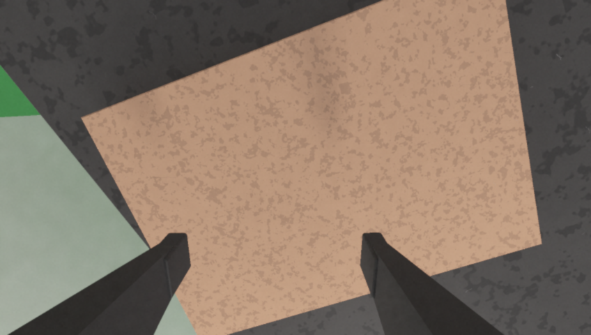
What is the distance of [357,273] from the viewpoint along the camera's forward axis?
7.29 inches

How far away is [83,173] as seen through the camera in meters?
0.636

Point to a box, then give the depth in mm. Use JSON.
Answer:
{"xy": [330, 158], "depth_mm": 166}

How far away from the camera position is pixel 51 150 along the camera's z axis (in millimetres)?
593

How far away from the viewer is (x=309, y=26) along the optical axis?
0.583ft

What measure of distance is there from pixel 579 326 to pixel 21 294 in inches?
27.74

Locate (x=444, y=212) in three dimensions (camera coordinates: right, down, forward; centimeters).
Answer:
(9.7, 2.9, 17.4)

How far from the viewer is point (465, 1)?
144mm

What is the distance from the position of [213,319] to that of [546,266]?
26.8 cm

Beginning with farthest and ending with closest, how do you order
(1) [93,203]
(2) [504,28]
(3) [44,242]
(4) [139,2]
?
(1) [93,203] → (3) [44,242] → (4) [139,2] → (2) [504,28]

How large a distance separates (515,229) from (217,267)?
0.660ft

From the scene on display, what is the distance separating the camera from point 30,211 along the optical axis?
0.492 meters

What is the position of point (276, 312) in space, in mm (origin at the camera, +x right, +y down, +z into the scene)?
(-14, 105, 194)

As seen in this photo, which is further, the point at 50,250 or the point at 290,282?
the point at 50,250

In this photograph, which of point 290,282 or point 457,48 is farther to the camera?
point 290,282

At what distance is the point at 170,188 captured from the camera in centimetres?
17.2

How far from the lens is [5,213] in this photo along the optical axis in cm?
45.6

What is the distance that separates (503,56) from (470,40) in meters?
0.022
